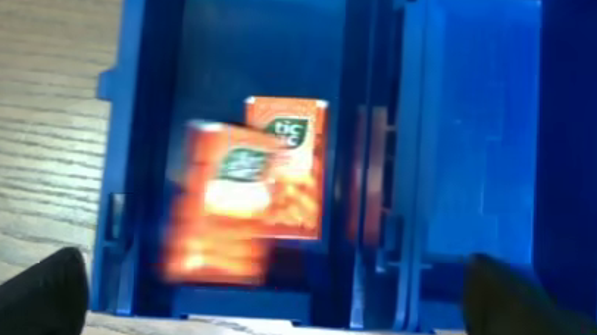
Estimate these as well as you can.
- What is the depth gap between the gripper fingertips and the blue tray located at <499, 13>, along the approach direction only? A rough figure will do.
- 17 cm.
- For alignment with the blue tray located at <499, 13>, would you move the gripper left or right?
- Right.
